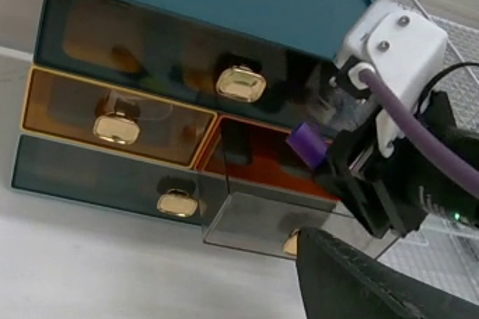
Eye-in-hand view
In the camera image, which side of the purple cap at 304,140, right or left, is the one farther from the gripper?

right

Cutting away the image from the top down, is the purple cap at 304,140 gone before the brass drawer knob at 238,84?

no

